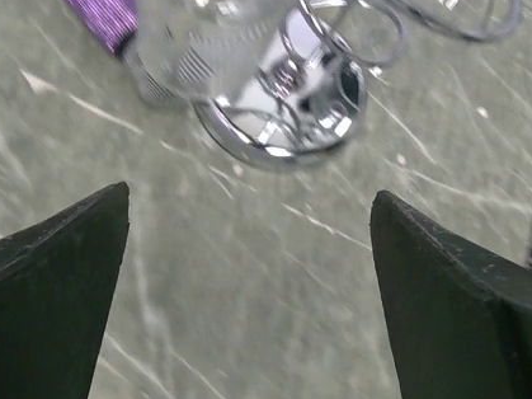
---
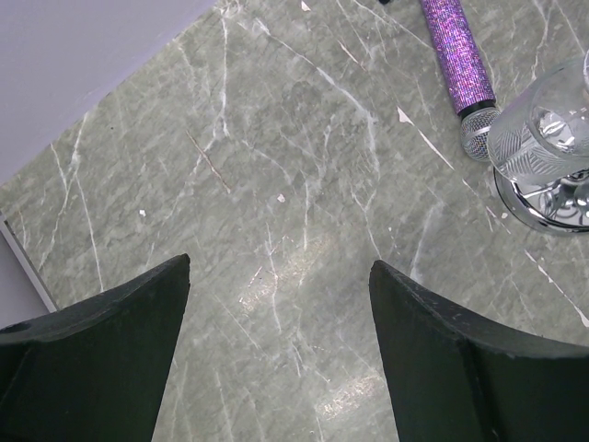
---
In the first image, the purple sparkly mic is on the left.
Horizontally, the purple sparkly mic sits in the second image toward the right.
